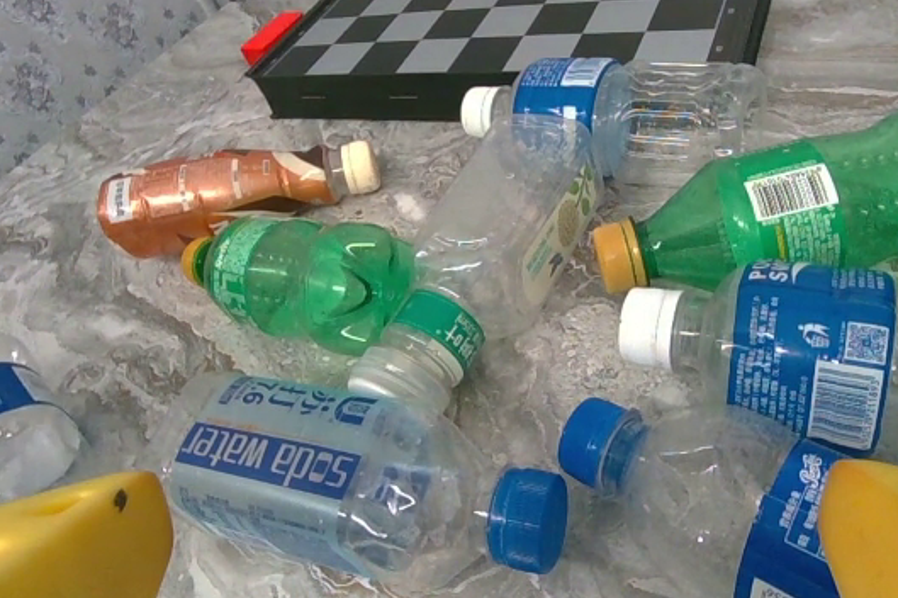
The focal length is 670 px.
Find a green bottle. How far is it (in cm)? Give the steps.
Pixel: (287, 277)
Edge pixels: (279, 335), (309, 221)
Size in the image = √((309 − 279)² + (335 − 221)²) = 118 px
Real size ≈ 5.6 cm
Distance = focal length × real size / size in the image = 670 × 5.6 / 118 = 31.8 cm
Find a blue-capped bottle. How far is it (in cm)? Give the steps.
Pixel: (355, 485)
Edge pixels: (338, 568), (382, 398)
Size in the image = √((382 − 338)² + (568 − 398)²) = 176 px
Real size ≈ 5.8 cm
Distance = focal length × real size / size in the image = 670 × 5.8 / 176 = 22.1 cm
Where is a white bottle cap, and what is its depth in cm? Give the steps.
Pixel: (649, 308)
Edge pixels: (641, 364), (653, 289)
Size in the image = √((653 − 641)² + (364 − 289)²) = 76 px
Real size ≈ 2.9 cm
Distance = focal length × real size / size in the image = 670 × 2.9 / 76 = 25.6 cm
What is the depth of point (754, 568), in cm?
17.6
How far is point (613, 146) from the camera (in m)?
0.332
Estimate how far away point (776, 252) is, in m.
0.253
